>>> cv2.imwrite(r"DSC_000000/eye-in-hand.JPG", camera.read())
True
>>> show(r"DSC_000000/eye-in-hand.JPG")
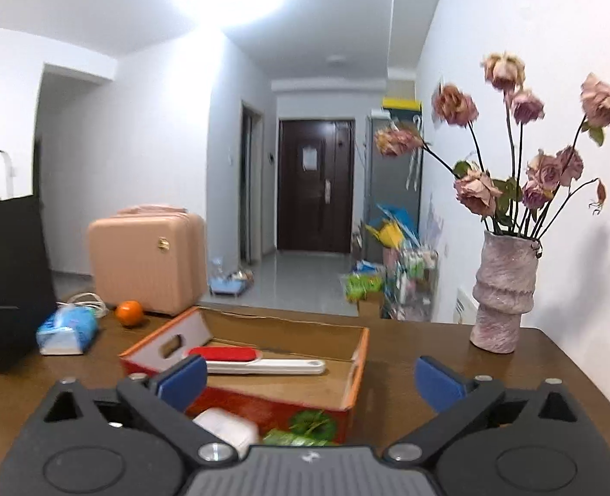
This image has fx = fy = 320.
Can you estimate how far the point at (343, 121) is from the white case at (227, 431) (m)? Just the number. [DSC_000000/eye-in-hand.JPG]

4.82

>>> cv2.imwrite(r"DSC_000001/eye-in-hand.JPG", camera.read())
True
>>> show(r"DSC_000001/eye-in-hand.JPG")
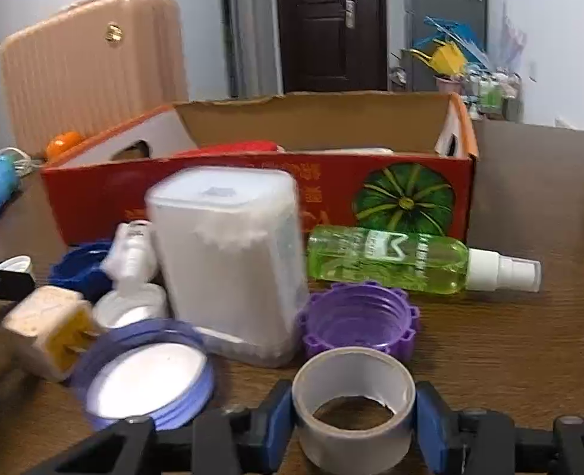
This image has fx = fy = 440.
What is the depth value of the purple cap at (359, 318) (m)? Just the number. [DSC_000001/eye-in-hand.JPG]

0.19

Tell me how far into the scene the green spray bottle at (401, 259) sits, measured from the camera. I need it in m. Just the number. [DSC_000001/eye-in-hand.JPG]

0.22

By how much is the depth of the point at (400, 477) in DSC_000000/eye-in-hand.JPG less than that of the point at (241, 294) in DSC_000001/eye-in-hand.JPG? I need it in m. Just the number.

0.14

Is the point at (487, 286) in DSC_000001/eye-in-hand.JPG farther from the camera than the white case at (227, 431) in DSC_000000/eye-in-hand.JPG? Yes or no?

no

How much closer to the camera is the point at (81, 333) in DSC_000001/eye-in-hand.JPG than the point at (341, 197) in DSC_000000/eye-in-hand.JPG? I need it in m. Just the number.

4.55

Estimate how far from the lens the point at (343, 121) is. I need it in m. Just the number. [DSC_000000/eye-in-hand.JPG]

4.56

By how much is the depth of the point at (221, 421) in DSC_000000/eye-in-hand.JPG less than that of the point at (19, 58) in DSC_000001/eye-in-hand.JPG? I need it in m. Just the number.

0.30

